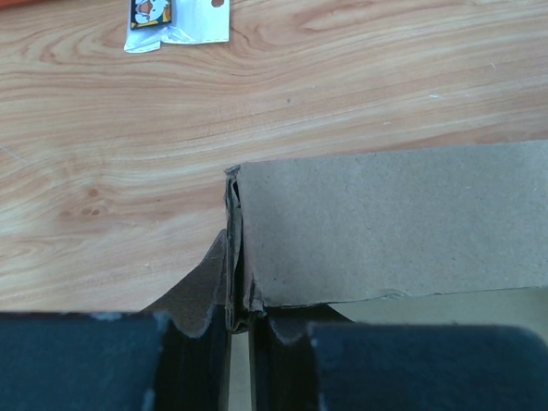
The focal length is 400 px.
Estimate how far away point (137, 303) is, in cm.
21.0
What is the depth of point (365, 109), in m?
0.230
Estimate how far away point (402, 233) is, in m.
0.090
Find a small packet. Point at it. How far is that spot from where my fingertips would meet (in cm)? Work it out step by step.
Where the fingertips would meet: pixel (241, 239), depth ≈ 14.9 cm
Small packet: pixel (179, 6), depth ≈ 24.1 cm
Ahead = object depth - fingertip depth = 24.1 - 14.9 = 9.2 cm
Right of the fingertips ≈ -3.9 cm
Down from the fingertips ≈ -13.0 cm
Total distance = √(ahead² + right² + down²) = √(9.2² + (-3.9)² + (-13.0)²) = 16.4 cm
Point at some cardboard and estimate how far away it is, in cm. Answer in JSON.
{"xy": [547, 218], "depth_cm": 9.0}
